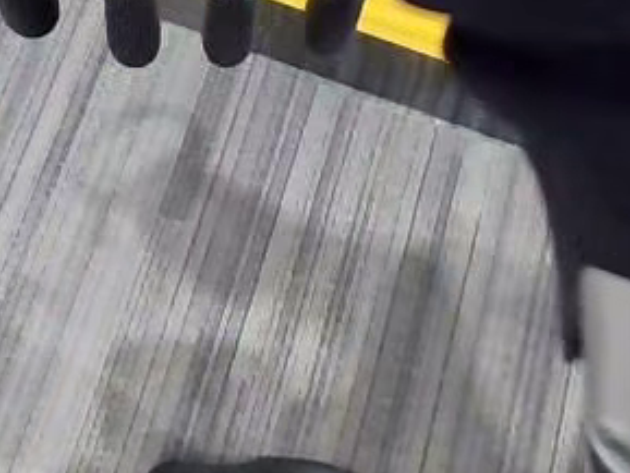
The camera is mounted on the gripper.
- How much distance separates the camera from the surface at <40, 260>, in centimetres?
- approx. 57.0 centimetres
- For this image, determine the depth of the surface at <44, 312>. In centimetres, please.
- approx. 56.5 centimetres
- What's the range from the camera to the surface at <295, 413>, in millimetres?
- approx. 605 millimetres
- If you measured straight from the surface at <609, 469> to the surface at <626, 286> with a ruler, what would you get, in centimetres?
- approx. 4.6 centimetres
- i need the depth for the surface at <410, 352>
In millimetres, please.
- approx. 639 millimetres
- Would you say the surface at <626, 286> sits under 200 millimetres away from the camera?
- yes
